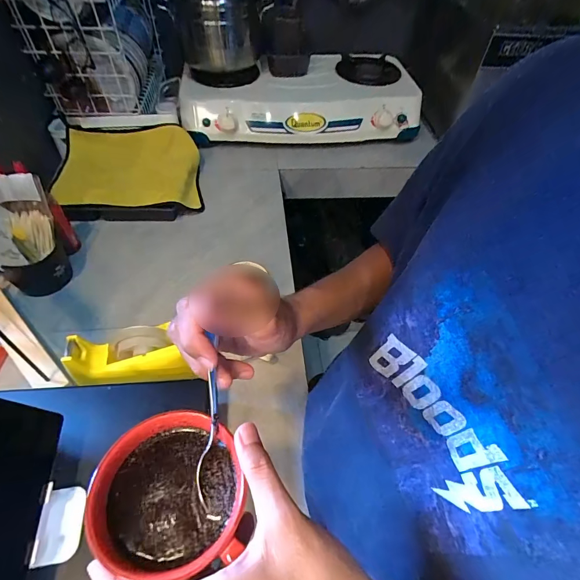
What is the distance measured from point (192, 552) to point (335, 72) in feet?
4.087

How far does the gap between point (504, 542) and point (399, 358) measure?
5.17 inches

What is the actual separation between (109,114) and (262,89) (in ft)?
1.379

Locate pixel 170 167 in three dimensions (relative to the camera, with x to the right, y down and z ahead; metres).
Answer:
(-0.293, -0.300, 0.862)

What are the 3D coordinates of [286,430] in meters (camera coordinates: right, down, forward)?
(-0.006, 0.223, 0.561)

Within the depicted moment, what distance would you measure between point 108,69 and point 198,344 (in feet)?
3.062

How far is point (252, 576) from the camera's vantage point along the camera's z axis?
184mm

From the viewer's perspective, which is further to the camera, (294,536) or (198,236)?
(198,236)

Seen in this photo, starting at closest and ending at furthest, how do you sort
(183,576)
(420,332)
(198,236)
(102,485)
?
(183,576), (102,485), (420,332), (198,236)

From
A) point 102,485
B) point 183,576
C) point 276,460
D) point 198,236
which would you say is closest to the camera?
point 183,576

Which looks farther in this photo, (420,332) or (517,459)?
(420,332)

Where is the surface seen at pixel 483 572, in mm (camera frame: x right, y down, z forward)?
(119, 173, 216)

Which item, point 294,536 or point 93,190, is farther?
point 93,190

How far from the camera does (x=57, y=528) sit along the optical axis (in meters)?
0.379

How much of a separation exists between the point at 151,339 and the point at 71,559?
0.262m

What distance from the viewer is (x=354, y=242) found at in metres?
1.245

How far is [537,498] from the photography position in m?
0.189

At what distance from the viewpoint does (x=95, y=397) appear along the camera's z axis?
0.481 meters

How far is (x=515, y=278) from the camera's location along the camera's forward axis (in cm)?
20.7

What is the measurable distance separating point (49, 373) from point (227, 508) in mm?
492

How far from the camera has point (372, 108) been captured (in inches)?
40.72

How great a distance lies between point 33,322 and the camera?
0.654 m

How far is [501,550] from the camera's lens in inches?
8.07
